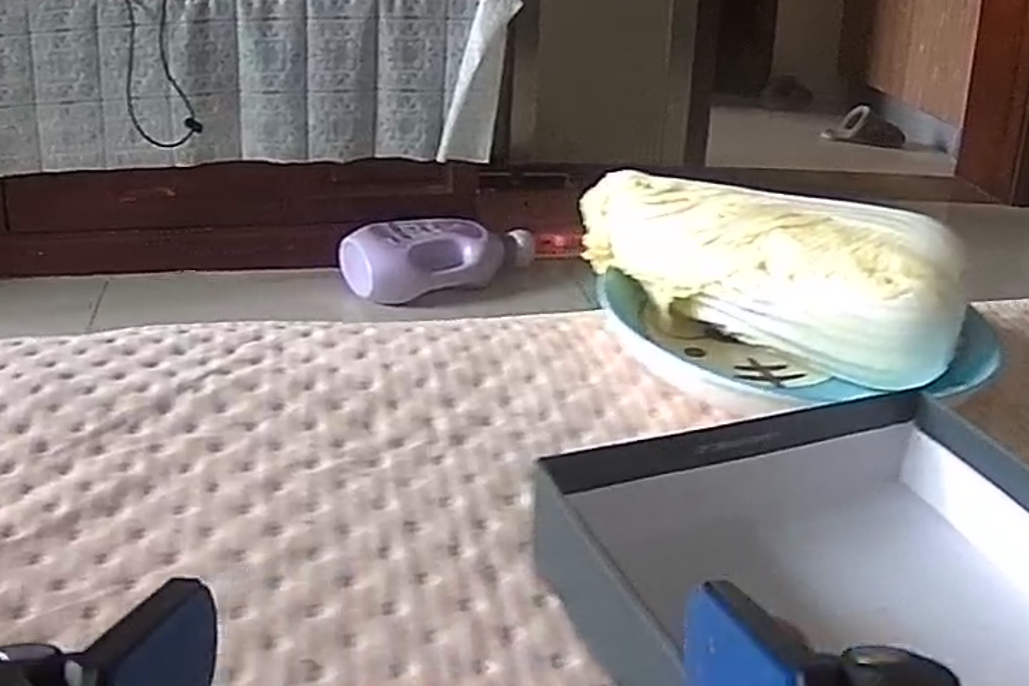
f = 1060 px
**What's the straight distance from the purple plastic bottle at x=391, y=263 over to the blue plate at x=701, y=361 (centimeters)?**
121.3

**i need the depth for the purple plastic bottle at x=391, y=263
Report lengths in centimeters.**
169.6

